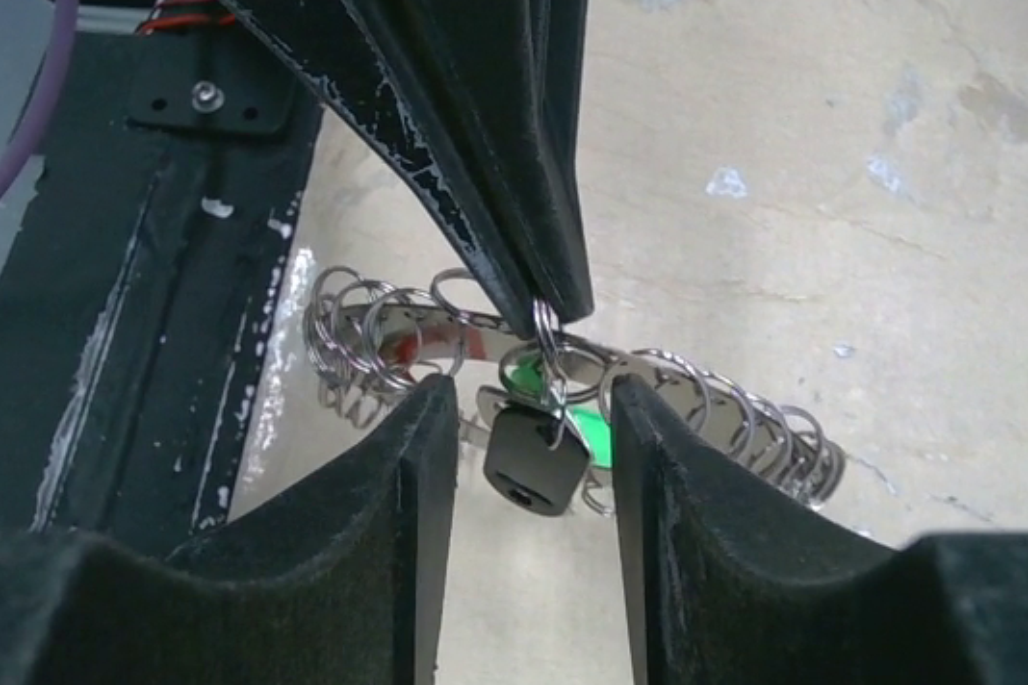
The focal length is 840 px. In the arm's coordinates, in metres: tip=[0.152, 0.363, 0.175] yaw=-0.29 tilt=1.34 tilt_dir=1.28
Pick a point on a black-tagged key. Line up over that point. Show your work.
Black-tagged key: at (528, 462)
Spot straight below the gripper: (534, 443)
Offset right in the picture: about -0.001 m
Offset up in the picture: about -0.002 m
Picture right, in the arm's axes = (cos(yaw), sin(yaw)) = (cos(-0.29), sin(-0.29)) = (0.958, -0.286)
Picture up, in the arm's axes = (-sin(yaw), cos(yaw)) = (0.286, 0.958)
Move = offset right * picture right + offset up * picture up = -0.001 * (0.958, -0.286) + (-0.002) * (0.286, 0.958) = (-0.002, -0.002) m
Goal = tip + move = (0.152, 0.363) + (-0.002, -0.002) = (0.150, 0.361) m
Distance to move = sqrt((-0.002)^2 + (-0.002)^2) = 0.003 m
Lined up before moving (within 0.02 m)? 0.003 < 0.02, so yes
